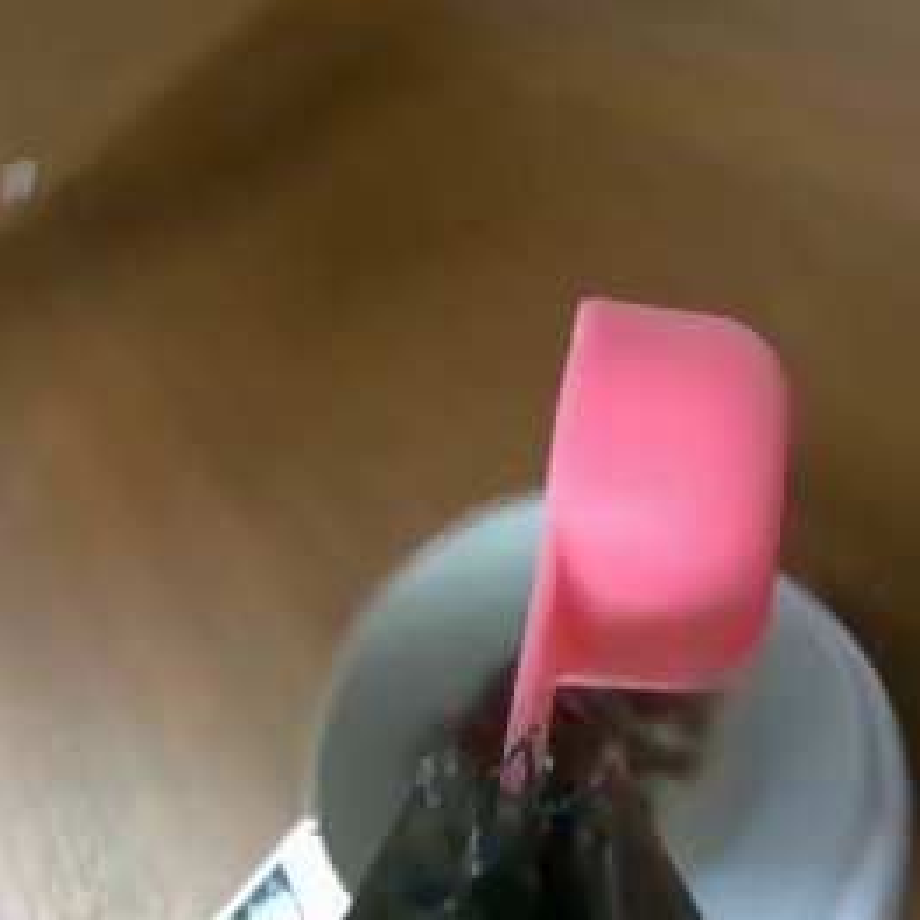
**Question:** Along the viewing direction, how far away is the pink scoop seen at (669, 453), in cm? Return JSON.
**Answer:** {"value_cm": 11.1}

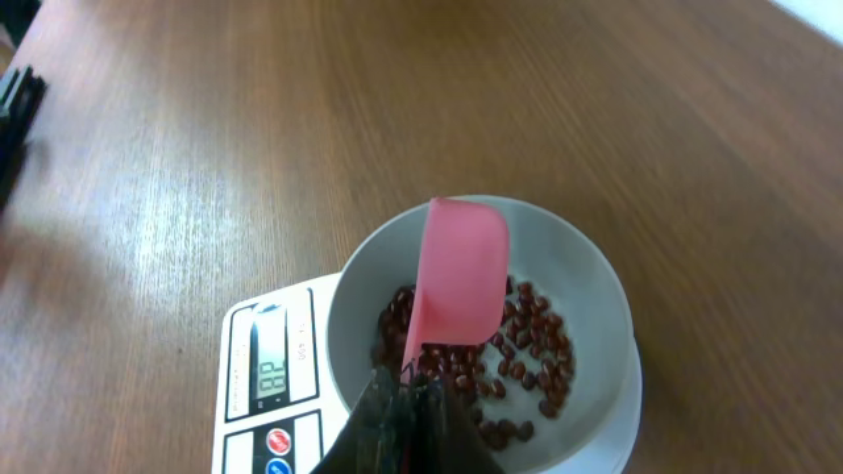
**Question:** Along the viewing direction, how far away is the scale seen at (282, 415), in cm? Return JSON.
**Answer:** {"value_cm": 22.3}

